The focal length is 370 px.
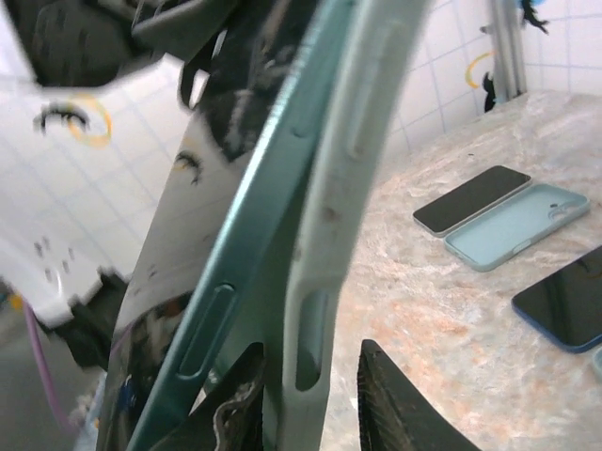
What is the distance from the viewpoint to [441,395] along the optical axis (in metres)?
0.304

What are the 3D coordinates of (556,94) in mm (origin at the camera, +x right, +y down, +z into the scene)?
(445, -233, 644)

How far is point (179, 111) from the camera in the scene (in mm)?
641

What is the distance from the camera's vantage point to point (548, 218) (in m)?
0.403

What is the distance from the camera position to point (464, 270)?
404 millimetres

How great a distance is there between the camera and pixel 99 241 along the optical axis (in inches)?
27.98

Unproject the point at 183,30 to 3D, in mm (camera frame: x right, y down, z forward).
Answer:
(-37, -60, 112)

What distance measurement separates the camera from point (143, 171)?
26.45 inches

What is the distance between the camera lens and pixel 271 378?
8.6 cm

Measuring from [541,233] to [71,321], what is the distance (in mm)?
502

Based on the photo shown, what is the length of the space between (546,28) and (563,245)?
1.528ft

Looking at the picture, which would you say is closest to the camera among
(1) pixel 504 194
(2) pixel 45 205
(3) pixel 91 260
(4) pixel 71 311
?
(4) pixel 71 311

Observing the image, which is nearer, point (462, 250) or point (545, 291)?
point (545, 291)

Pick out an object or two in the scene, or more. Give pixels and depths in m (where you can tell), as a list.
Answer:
- spare dark phone (470, 200): 0.484 m
- phone case (343, 178)
- empty light-blue case (518, 225): 0.415 m

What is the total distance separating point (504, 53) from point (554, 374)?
2.114 feet

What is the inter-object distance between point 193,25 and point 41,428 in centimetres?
59.2

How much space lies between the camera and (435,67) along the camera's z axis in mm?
707

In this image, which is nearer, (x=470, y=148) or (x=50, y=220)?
(x=470, y=148)
